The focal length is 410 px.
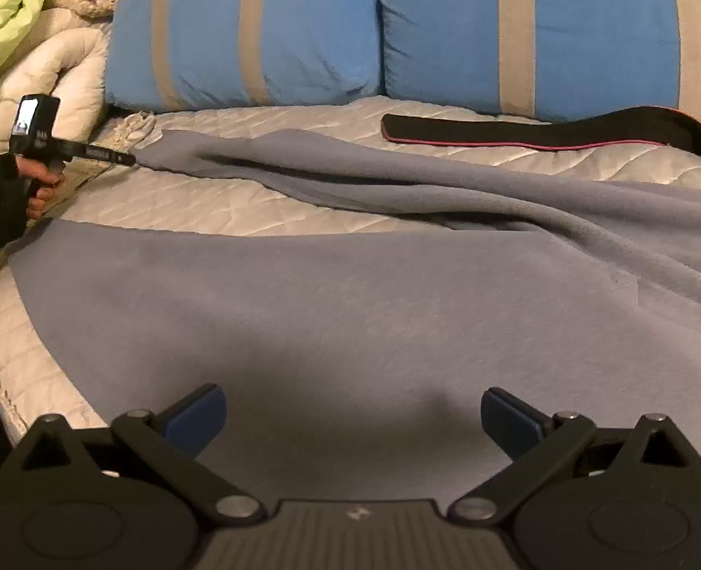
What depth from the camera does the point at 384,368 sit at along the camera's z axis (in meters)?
0.204

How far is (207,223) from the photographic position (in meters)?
0.363

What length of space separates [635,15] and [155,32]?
0.750m

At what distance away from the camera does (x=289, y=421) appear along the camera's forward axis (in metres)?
0.195

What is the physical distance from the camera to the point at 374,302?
0.233 m

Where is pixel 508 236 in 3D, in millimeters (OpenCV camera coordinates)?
(98, -30, 236)

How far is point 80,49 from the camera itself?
0.577m

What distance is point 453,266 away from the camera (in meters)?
0.234

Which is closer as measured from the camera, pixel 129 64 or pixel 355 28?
pixel 355 28

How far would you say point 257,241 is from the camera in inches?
11.53

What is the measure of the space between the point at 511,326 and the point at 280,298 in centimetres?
13.9

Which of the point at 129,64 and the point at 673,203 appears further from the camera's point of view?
the point at 129,64

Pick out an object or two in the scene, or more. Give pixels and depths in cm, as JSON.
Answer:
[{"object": "grey garment", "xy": [413, 316], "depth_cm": 22.1}, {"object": "bed cover", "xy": [227, 207], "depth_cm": 37.4}, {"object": "blue pillows", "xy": [577, 21], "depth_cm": 32.9}]

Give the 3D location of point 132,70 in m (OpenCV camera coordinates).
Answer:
(-0.426, -0.421, 0.626)

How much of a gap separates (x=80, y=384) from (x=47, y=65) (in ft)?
2.257

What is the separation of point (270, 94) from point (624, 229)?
53.8cm

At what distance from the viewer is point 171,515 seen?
5.1cm

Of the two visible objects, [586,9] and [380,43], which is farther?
[380,43]
